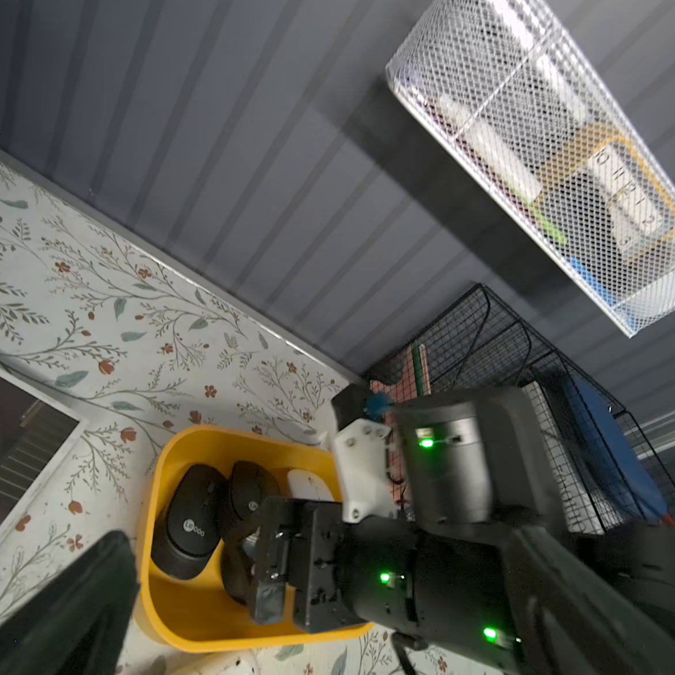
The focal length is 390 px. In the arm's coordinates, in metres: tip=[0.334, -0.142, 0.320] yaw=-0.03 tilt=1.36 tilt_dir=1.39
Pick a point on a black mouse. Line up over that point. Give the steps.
Black mouse: pixel (185, 534)
Spot straight below the gripper: below the picture
Gap right in the picture ≈ 0.054 m
Gap up in the picture ≈ 0.104 m
Picture right, in the arm's axes = (cos(yaw), sin(yaw)) = (cos(-0.03), sin(-0.03)) = (1.000, -0.030)
Picture up, in the arm's axes = (-sin(yaw), cos(yaw)) = (0.030, 1.000)
Move = gap right × picture right + gap up × picture up = 0.054 × (1.000, -0.030) + 0.104 × (0.030, 1.000) = (0.057, 0.102) m
Target = tip + move = (0.334, -0.142) + (0.057, 0.102) = (0.391, -0.040) m
Length of the move = √(0.057² + 0.102²) = 0.117 m
Lined up already (within 0.02 m)? 0.117 ≥ 0.02, so no
